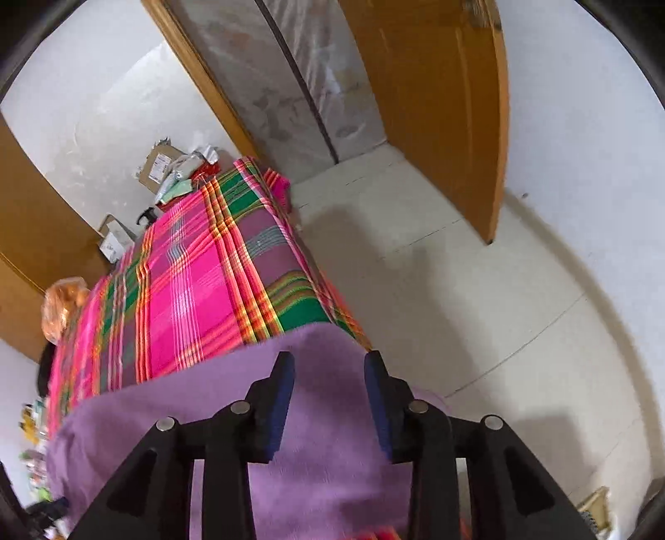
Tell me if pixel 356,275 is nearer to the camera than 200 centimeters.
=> yes
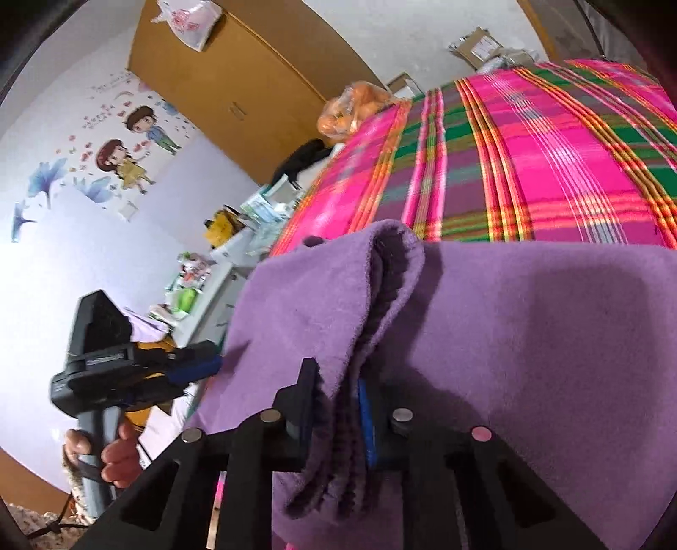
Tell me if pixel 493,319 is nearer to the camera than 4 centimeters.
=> no
